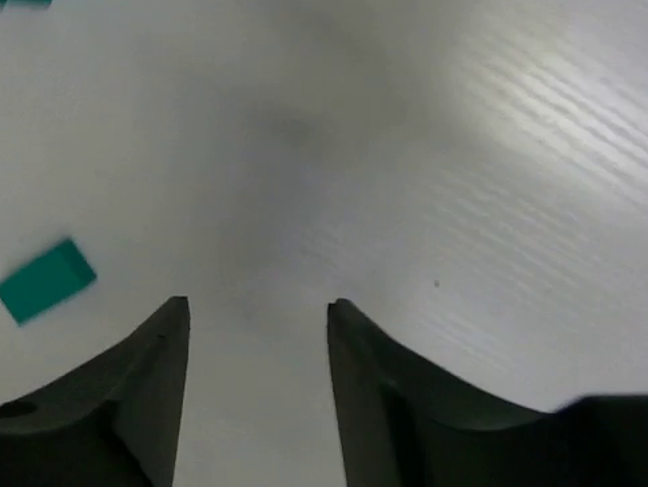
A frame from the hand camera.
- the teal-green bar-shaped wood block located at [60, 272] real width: 1.0 inches.
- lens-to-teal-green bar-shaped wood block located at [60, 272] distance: 9.8 inches.
